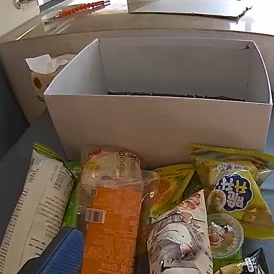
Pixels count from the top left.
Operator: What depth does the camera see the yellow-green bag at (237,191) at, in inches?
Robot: 9.7 in or so.
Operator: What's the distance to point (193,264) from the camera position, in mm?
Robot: Around 166 mm.
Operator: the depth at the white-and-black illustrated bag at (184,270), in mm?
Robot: I'd say 155 mm.
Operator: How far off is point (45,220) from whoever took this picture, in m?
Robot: 0.278 m from the camera.
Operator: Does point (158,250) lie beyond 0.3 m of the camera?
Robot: No
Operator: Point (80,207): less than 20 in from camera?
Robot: Yes
